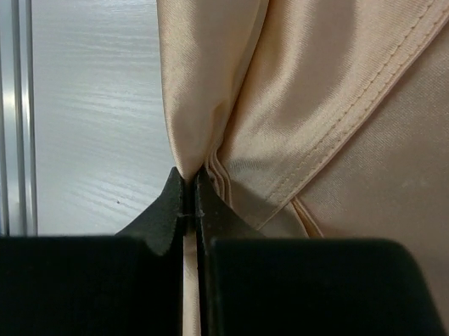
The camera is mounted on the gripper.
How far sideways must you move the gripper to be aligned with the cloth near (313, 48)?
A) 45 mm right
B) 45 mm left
A)
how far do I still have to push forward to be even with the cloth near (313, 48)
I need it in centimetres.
2.1 cm.
